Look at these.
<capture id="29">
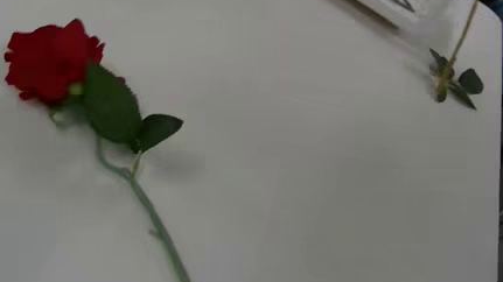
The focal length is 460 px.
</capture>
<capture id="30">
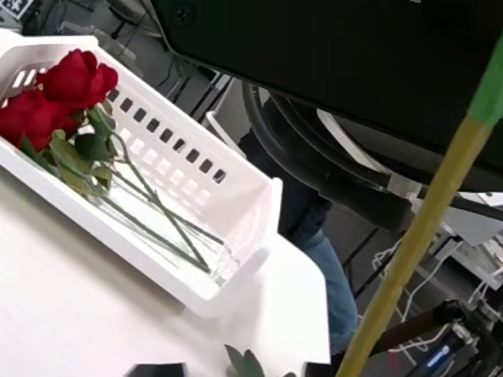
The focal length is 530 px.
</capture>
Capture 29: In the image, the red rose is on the left.
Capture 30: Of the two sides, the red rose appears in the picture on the left.
